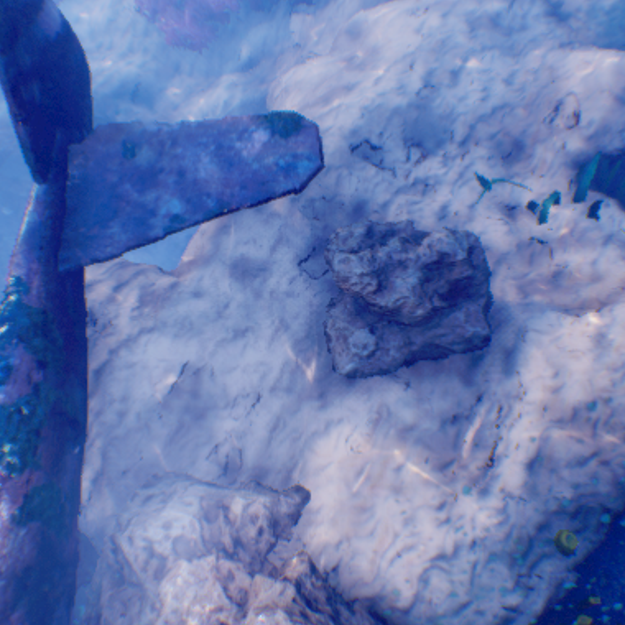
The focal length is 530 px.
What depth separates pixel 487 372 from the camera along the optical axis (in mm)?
4783

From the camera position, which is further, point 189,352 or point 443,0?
point 443,0

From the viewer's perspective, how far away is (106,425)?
17.2ft

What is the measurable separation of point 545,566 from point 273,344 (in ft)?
9.74

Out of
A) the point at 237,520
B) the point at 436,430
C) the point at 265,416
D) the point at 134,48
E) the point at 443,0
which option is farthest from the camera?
the point at 134,48

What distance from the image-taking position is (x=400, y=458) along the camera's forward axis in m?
4.51

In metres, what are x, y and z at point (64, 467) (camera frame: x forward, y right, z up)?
(4.30, -2.04, -1.26)

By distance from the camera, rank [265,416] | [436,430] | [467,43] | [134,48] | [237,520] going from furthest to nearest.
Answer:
[134,48]
[467,43]
[265,416]
[436,430]
[237,520]

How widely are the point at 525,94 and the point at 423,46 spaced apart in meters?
1.51

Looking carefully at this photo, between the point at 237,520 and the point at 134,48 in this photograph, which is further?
the point at 134,48

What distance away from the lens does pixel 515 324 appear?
16.3 feet

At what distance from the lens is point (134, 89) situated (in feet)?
35.5

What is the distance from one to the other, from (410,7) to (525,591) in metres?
7.59

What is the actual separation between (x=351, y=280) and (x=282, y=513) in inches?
79.7

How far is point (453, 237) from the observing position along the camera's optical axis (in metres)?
4.75

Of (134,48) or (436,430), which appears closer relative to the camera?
(436,430)

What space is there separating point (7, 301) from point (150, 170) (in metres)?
1.73

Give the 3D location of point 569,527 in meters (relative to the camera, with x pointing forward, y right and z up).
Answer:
(4.20, 1.95, -1.63)

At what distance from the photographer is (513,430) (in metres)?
4.35

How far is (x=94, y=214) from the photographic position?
480 cm

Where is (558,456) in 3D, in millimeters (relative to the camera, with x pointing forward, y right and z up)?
(4193, 1880, -1094)

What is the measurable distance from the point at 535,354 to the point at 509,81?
155 inches

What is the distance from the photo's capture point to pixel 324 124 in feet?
21.2
